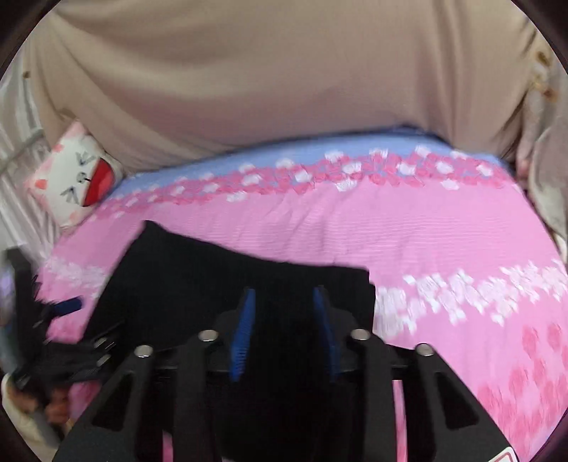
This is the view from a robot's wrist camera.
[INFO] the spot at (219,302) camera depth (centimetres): 18.8
